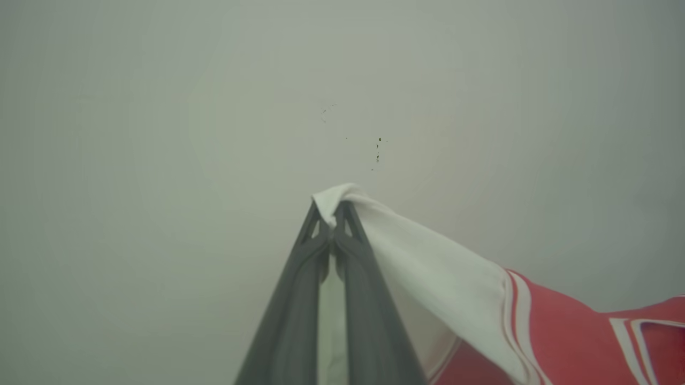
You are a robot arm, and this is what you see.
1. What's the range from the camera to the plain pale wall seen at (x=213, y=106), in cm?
~32.1 cm
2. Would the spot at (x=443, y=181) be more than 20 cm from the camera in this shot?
yes
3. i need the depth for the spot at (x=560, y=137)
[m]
~0.433 m
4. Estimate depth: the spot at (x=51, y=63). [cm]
~27.2 cm
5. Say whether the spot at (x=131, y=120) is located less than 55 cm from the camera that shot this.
yes
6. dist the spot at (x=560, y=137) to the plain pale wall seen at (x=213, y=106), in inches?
~21.4 in
